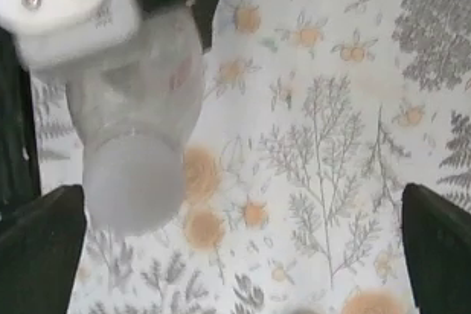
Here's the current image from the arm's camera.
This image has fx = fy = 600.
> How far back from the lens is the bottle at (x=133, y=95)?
21 centimetres
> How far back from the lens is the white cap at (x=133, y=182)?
19 centimetres
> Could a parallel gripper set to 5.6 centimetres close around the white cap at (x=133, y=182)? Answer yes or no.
Yes
